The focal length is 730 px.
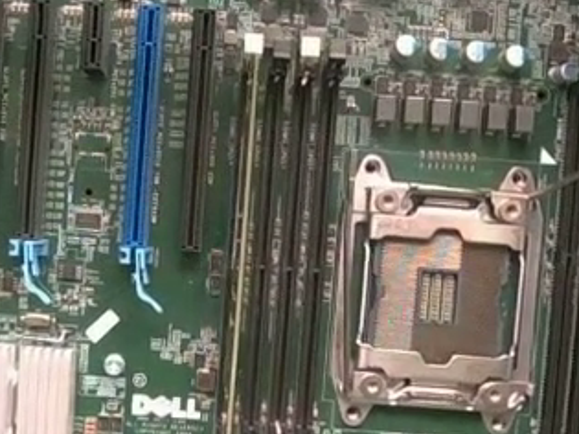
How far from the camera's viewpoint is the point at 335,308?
279mm

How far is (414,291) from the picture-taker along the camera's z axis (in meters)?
0.28

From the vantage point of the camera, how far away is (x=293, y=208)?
27.8 cm

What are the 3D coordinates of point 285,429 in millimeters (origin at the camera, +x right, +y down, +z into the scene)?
(-2, 81, 273)

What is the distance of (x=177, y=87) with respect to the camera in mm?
277

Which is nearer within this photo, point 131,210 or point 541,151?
point 131,210

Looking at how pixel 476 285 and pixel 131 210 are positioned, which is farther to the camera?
pixel 476 285

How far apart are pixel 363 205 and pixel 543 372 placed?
9.6 cm

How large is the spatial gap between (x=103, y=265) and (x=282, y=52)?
10.3 cm

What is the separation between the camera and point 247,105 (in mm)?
274

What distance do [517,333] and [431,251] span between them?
4.5 cm

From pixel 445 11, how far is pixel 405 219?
0.08m

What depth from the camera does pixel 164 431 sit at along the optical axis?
27.3 cm

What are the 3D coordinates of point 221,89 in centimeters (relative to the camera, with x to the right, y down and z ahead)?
(-2.6, -4.9, 27.8)

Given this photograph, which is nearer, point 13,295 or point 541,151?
point 13,295

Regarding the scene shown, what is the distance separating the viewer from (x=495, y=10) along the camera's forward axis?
29.1 cm

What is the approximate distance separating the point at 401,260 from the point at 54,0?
163 mm

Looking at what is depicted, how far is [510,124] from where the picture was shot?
28.8cm

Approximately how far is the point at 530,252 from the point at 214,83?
13.7 cm

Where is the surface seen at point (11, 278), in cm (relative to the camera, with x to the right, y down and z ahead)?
(-10.6, 2.4, 26.7)

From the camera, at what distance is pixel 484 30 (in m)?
0.29
